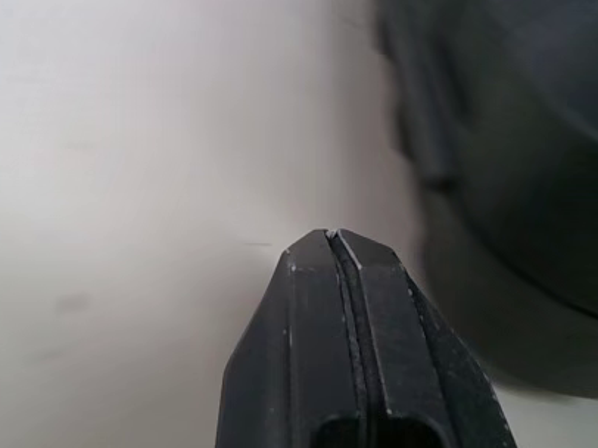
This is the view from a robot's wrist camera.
Identify whichever of point (x=280, y=333) and point (x=435, y=186) lies farther from the camera.
=> point (x=435, y=186)
Identify whichever of point (x=416, y=301) and point (x=420, y=233) lies farther from the camera.
=> point (x=420, y=233)
Identify whichever of point (x=530, y=285) and point (x=430, y=249) lies farther from the camera.
=> point (x=430, y=249)
what depth is point (x=142, y=322) at
=> 0.10 meters
How far from point (x=416, y=301) is point (x=435, y=186)?
=> 0.03 meters
Find the real distance, not the image one, between point (x=530, y=285) and point (x=280, y=333).
=> 0.04 meters
How far do you reckon point (x=430, y=249) is from point (x=142, y=322)?
=> 0.05 meters
